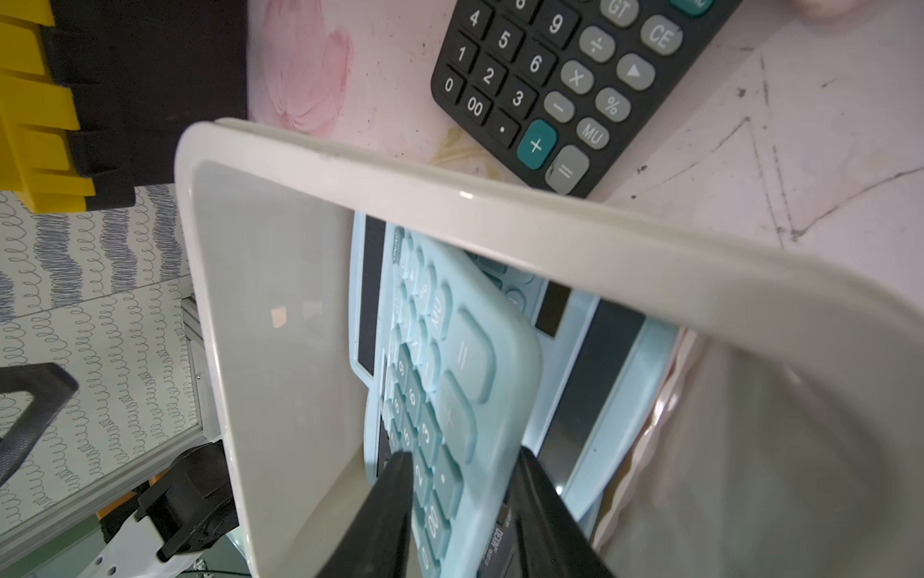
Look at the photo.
- Is a 40mm forward movement of the gripper going to overshoot the blue calculator @ column 460, row 358 with the fingertips? Return a boolean.
= true
- To be placed on the blue calculator @ column 460, row 358, does the black calculator @ column 553, row 79 have to go down or up in the frame?
= down
- From the camera's point of view, does the blue calculator @ column 460, row 358 need to move closer or farther to get to the black calculator @ column 553, row 79?
= farther
- In the frame, are the jaws right or left of the black calculator @ column 553, row 79?
= left
